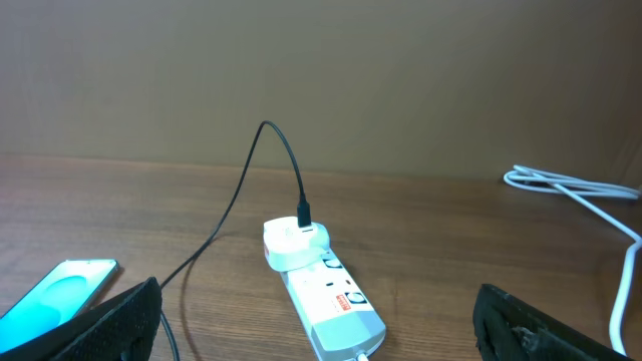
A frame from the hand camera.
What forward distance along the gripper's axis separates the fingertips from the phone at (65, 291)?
Along where the gripper points, the separation between its tips and the phone at (65, 291) is 17.9 centimeters.
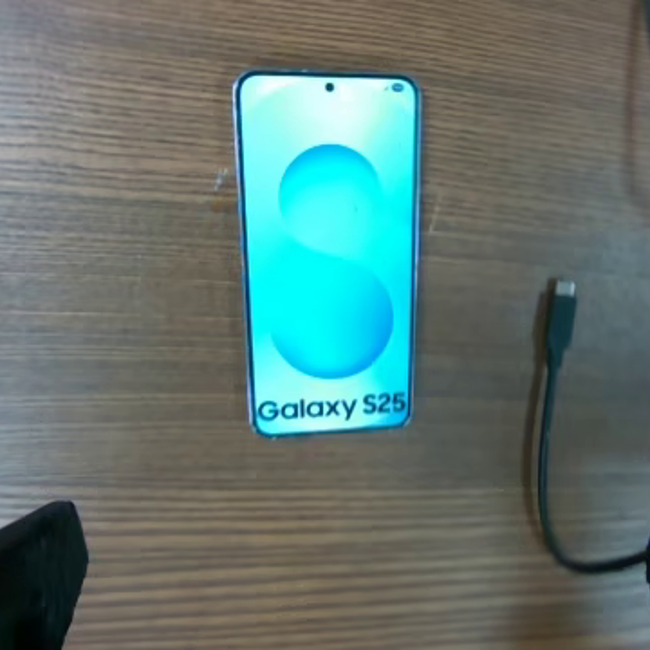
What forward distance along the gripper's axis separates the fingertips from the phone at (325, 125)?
Along where the gripper points, the separation between its tips and the phone at (325, 125) is 16.2 centimeters.
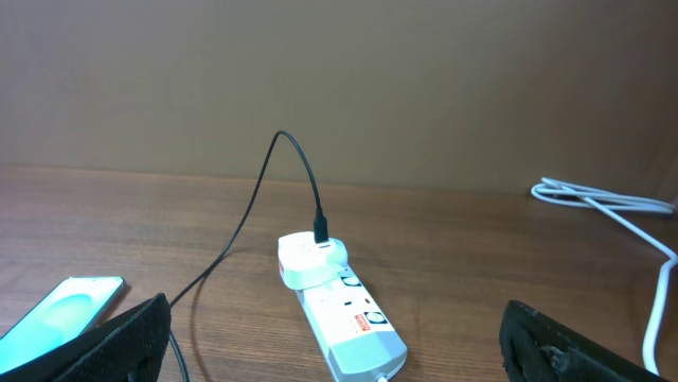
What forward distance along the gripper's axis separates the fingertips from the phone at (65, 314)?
Along where the gripper points, the separation between its tips and the phone at (65, 314) is 17.3 centimeters.
